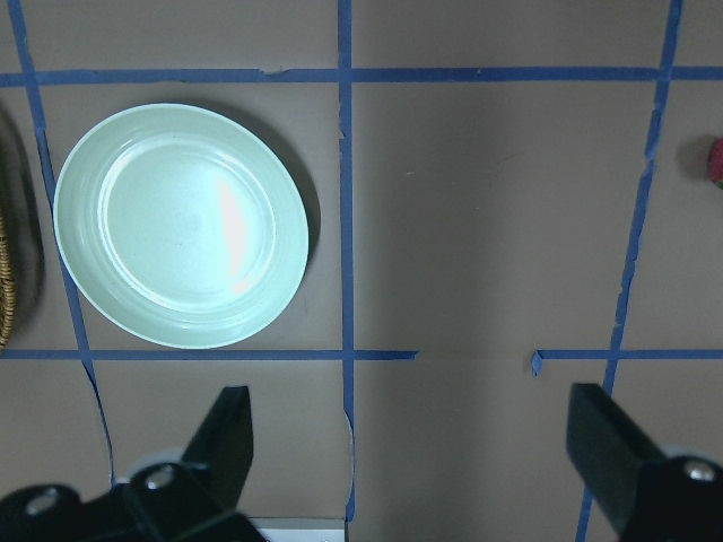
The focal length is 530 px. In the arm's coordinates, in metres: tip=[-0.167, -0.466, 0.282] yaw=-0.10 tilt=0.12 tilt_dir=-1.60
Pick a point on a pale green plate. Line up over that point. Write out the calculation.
Pale green plate: pixel (182, 226)
Spot straight below the gripper: (388, 205)
Offset right in the image: about -0.167 m
Offset up in the image: about -0.012 m
Image right, in the arm's axes = (cos(yaw), sin(yaw)) = (cos(-0.10), sin(-0.10)) = (0.995, -0.100)
Image up, in the arm's axes = (-sin(yaw), cos(yaw)) = (0.100, 0.995)
Move = offset right * image right + offset up * image up = -0.167 * (0.995, -0.100) + (-0.012) * (0.100, 0.995) = (-0.167, 0.005) m
Goal = tip + move = (-0.167, -0.466) + (-0.167, 0.005) = (-0.334, -0.461) m
Length of the move = sqrt((-0.167)^2 + 0.005^2) = 0.167 m
Lined up before the move (within 0.02 m)? 0.167 >= 0.02, so no
